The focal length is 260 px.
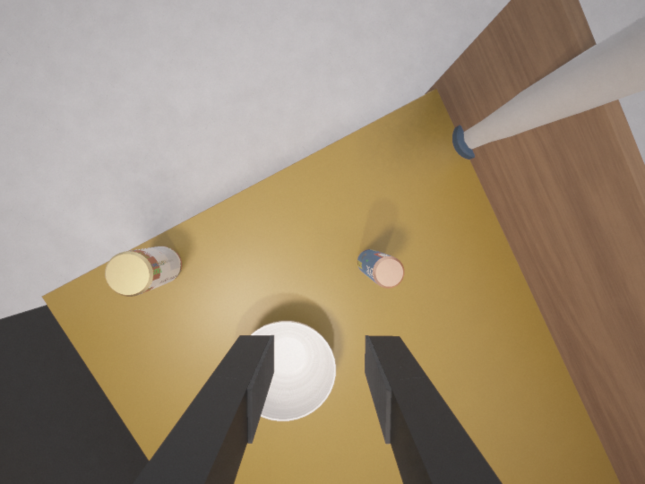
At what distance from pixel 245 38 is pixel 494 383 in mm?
1481

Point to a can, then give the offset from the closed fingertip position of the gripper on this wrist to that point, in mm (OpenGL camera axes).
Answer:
(381,268), offset (96, 7, -306)

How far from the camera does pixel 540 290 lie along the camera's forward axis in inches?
21.97

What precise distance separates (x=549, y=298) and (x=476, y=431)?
0.341m

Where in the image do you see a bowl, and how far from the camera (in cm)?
[297,371], 55.7 cm

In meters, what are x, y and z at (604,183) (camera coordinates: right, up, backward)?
(0.374, 0.078, -0.348)

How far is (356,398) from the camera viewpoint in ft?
1.885

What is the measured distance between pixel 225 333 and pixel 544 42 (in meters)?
0.689

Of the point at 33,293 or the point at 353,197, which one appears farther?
the point at 33,293

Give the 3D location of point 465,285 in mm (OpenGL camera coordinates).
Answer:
(314, -95, -576)

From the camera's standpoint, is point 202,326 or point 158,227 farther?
point 158,227

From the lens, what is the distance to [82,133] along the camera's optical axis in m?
1.095

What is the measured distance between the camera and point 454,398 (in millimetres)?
591

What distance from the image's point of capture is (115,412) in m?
0.690

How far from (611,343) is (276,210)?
0.654 m

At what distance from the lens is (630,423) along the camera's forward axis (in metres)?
0.512

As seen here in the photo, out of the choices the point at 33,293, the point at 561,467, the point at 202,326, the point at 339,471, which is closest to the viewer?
the point at 202,326

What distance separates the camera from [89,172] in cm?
110.6

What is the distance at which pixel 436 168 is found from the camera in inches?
21.86
